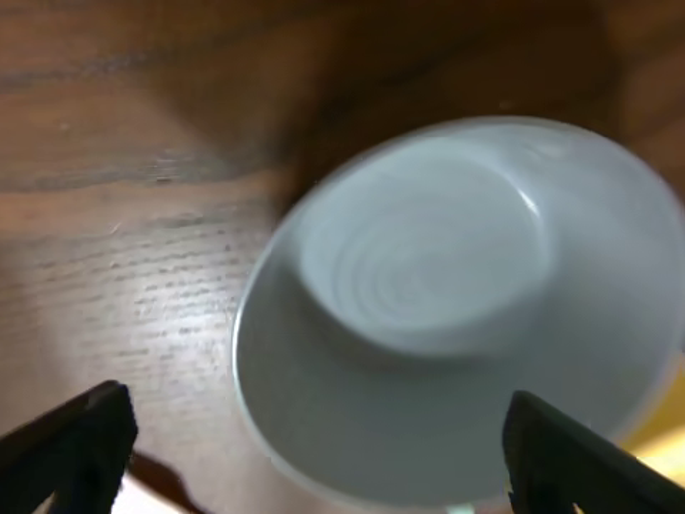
**Question:** The spot at pixel (577, 90) vs the pale bowl at pixel (460, 301), which is nearer the lens?
**Answer:** the spot at pixel (577, 90)

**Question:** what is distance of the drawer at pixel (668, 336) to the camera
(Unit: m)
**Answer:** The camera can't see the drawer from here.

**Question:** Compute the depth of the spot at pixel (388, 206) in camera coordinates. (Unit: m)
**Answer:** approx. 0.15 m

